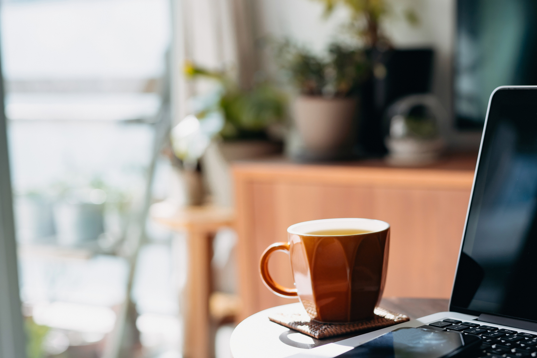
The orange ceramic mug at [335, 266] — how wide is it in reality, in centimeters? 11.6
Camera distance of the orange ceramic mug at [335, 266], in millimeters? 909
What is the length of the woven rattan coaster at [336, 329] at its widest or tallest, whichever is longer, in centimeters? 12.6
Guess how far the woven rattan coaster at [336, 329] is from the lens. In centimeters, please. 90.8
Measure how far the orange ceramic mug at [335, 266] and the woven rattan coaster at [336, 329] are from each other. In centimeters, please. 5.7
